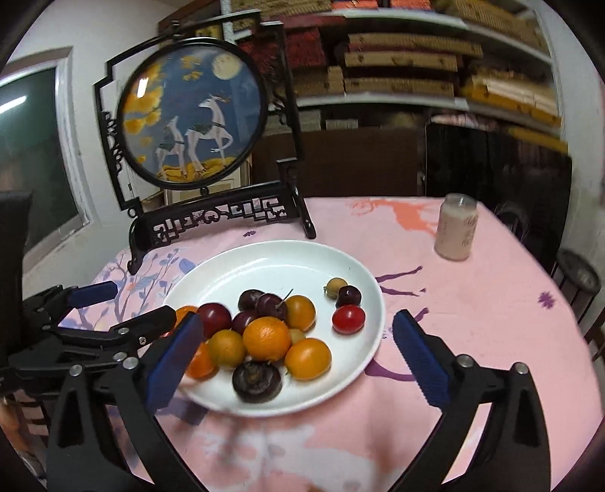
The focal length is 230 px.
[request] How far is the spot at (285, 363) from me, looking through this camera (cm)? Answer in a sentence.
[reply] The distance from the camera to the spot at (285, 363) is 17.9 centimetres.
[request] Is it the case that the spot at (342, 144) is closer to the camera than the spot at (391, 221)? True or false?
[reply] False.
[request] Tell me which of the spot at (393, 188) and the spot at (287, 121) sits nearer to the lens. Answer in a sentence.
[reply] Of the spot at (393, 188) and the spot at (287, 121), nearest the camera position is the spot at (287, 121).
